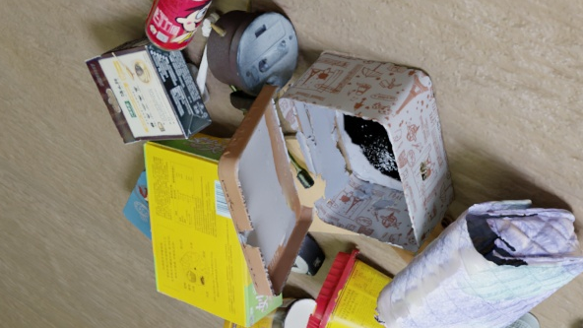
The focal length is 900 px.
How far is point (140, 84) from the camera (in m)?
1.004
